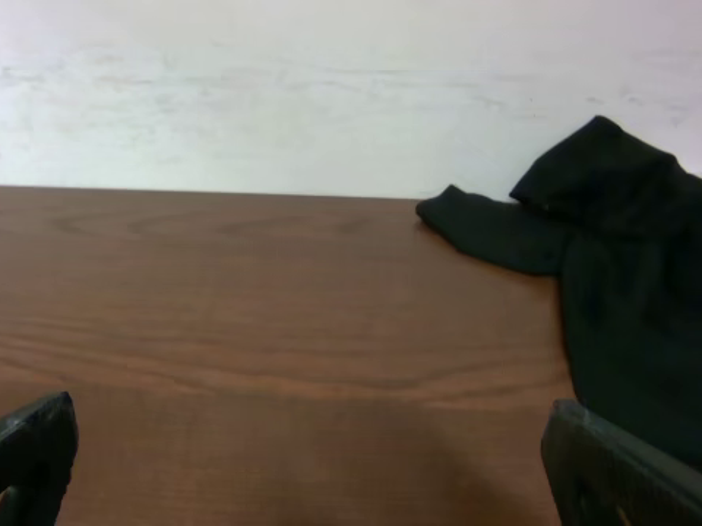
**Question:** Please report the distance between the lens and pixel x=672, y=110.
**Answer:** 56.4cm

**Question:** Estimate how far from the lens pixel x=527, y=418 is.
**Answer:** 31.8cm

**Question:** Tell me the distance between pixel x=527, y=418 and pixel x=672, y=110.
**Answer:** 44.4cm

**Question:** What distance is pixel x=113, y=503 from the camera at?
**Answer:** 24.5cm

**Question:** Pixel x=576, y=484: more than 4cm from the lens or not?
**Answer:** yes

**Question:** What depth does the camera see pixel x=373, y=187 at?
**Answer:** 61.2cm

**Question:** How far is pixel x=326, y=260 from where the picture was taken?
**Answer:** 47.7cm

